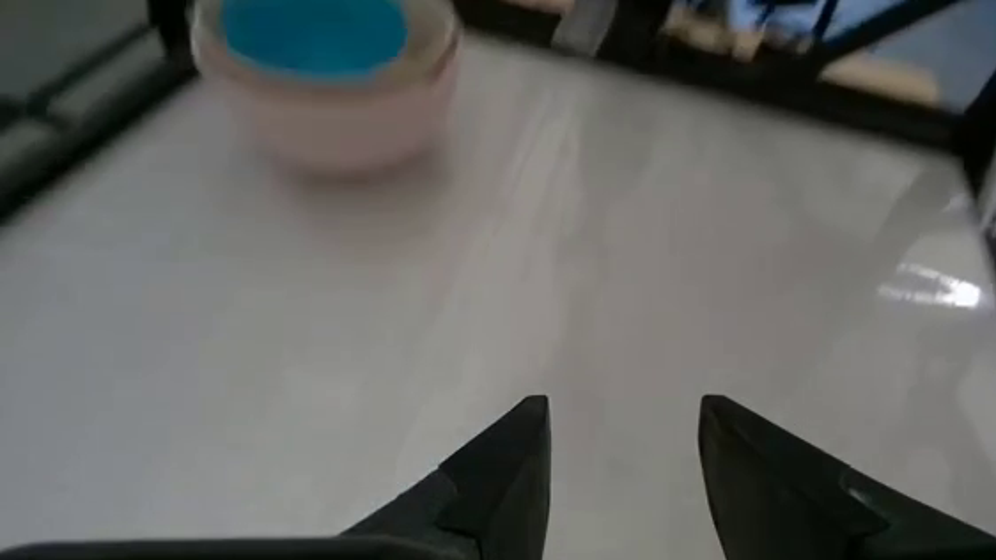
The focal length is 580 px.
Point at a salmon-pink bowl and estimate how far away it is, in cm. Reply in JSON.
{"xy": [339, 132], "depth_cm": 40.8}
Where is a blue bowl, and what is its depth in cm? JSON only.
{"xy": [321, 34], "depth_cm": 40.8}
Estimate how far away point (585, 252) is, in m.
0.46
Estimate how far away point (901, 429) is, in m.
0.39
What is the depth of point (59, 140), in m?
0.43
